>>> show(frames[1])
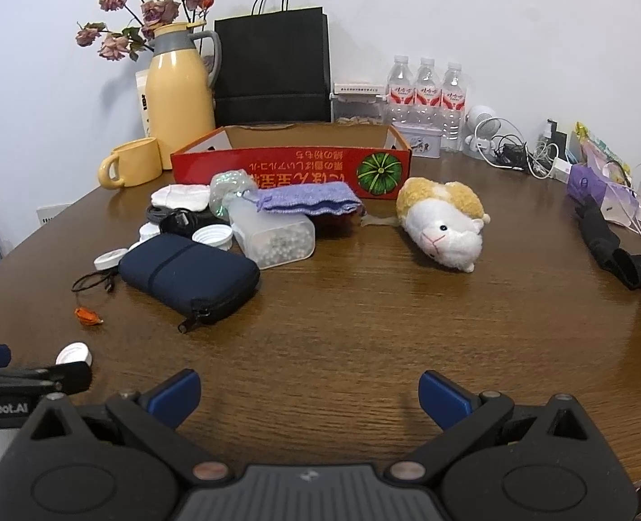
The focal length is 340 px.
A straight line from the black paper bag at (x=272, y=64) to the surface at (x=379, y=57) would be 25.4 cm long.
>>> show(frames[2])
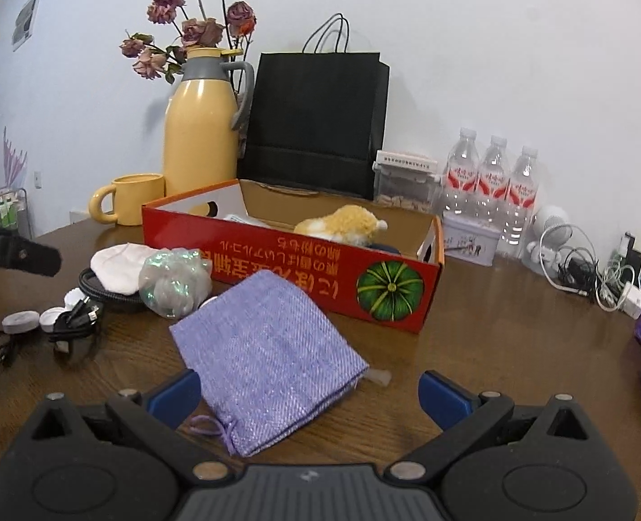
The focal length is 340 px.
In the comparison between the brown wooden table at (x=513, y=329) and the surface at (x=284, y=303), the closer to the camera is the surface at (x=284, y=303).
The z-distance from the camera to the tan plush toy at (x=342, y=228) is 37.1 cm.
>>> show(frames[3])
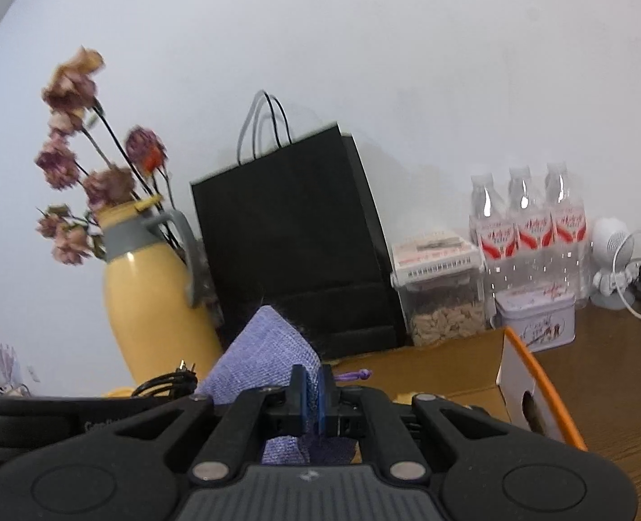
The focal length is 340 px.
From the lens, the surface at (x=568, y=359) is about 30.4 cm away.
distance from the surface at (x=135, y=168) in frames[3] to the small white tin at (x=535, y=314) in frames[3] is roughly 56.3 cm
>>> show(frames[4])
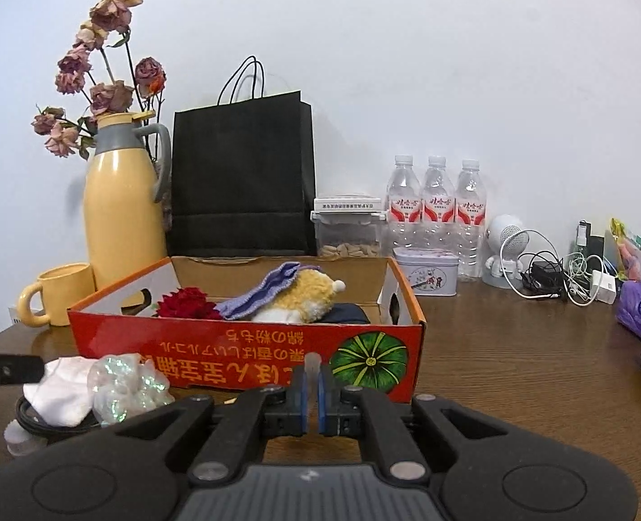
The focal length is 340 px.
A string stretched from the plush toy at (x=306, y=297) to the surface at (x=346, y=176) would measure 36.7 cm.
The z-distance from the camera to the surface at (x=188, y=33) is 59.0 cm.
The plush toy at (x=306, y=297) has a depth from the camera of 32.1 cm.
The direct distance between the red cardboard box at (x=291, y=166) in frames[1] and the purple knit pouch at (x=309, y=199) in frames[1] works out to 13.7 cm.
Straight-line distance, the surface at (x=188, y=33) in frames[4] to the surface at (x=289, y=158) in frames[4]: 44.2 cm.
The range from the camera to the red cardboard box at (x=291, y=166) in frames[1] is 42.4 cm.
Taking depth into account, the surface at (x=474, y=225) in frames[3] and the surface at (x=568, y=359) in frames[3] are 23.1 cm apart.
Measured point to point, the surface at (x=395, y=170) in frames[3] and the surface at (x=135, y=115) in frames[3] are 54.3 cm apart.
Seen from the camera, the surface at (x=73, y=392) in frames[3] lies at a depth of 94.8 cm.
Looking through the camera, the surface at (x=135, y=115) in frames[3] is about 59.3 cm away.
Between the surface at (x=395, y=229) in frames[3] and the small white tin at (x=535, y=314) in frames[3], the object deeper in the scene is the surface at (x=395, y=229) in frames[3].
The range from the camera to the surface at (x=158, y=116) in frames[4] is 62.3 cm.
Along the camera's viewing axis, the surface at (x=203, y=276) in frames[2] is 26.8 cm out.
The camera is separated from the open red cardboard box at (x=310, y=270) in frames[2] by 30.5 cm.
